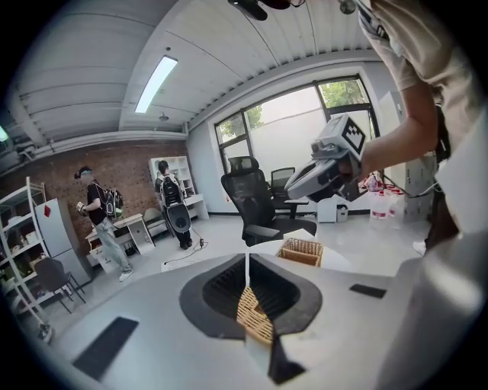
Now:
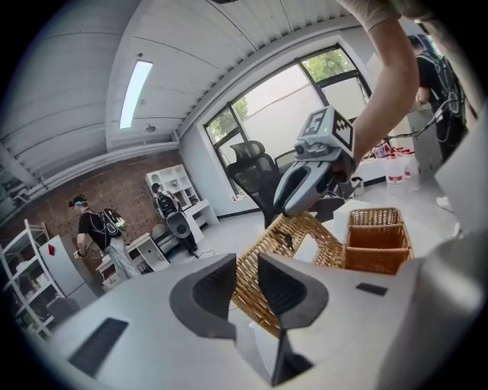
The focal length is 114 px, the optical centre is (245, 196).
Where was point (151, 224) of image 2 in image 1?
[145, 206]
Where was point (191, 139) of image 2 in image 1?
[199, 134]
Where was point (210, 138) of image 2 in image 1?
[218, 137]
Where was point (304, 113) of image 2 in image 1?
[310, 136]
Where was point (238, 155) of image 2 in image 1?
[233, 167]
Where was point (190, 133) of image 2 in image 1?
[199, 129]
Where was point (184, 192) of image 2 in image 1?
[182, 183]
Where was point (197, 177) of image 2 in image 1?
[197, 171]
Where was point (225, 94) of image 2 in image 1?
[240, 100]
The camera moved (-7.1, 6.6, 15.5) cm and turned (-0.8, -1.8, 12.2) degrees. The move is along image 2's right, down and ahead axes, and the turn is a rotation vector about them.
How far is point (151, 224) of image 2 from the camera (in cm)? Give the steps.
Same point in image 1: (145, 206)
Lens distortion: too large to triangulate
Depth by eye ≈ 222.0 cm
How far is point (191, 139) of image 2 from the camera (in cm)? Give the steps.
Same point in image 1: (199, 134)
Lens distortion: too large to triangulate
Depth by eye ≈ 277.1 cm
